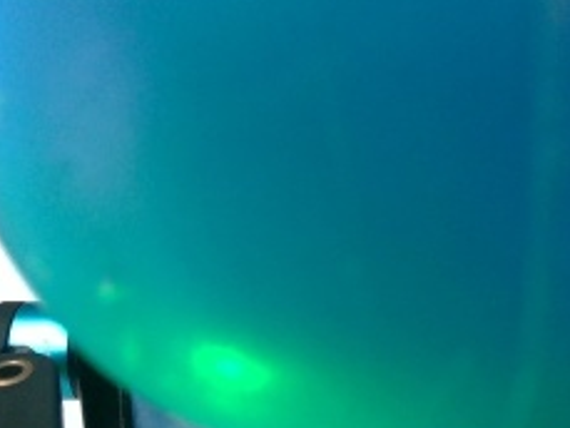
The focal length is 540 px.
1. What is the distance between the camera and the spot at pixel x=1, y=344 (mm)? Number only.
81
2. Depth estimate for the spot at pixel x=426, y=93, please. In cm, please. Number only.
4.6
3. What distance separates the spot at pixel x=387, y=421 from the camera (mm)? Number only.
57
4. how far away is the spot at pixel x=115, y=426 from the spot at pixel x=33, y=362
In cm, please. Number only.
2.1
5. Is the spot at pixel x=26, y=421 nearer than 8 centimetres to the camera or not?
Yes.
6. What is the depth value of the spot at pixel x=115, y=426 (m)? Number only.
0.085
